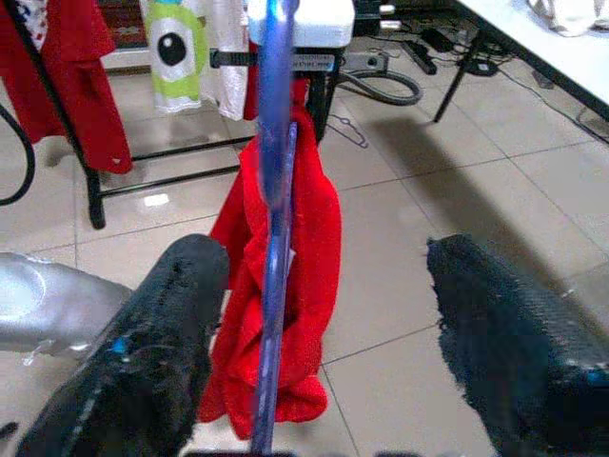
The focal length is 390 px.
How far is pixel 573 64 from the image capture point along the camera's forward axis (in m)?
0.61

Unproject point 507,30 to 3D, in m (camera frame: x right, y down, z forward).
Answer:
(0.363, -0.345, 0.673)

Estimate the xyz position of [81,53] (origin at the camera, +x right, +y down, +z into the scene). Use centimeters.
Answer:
(-51.2, -39.1, 86.4)

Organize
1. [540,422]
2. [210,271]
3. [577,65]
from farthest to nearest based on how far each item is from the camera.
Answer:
1. [577,65]
2. [210,271]
3. [540,422]

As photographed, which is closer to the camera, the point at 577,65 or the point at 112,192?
the point at 577,65

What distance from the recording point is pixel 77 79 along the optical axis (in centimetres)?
92.5

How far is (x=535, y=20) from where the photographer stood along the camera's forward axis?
28.38 inches

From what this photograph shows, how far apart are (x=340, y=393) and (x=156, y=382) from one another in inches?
36.58

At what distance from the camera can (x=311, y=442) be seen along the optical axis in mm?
840

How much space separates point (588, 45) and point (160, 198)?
1152 millimetres

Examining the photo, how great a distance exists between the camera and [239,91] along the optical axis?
109.2 cm

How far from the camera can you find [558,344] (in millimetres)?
59

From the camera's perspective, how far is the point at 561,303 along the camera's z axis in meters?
0.07

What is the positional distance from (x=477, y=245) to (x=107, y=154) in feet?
3.98

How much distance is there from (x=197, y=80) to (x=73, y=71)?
330 mm

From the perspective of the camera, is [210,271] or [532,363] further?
[210,271]

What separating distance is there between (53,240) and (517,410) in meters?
1.28

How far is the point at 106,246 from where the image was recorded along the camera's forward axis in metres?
1.10

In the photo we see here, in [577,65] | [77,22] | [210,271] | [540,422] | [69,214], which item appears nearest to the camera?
[540,422]

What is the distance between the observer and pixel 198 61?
109.0 centimetres

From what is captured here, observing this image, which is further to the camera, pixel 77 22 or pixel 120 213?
pixel 120 213

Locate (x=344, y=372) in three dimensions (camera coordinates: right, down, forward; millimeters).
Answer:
(99, 366, 931)
